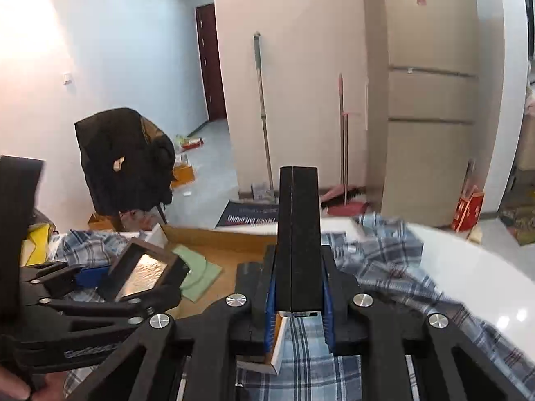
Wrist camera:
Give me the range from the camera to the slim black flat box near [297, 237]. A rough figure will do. 0.11 metres
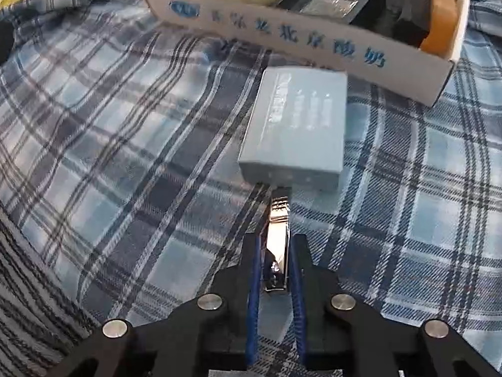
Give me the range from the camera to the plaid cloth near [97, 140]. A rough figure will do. 0.18 metres
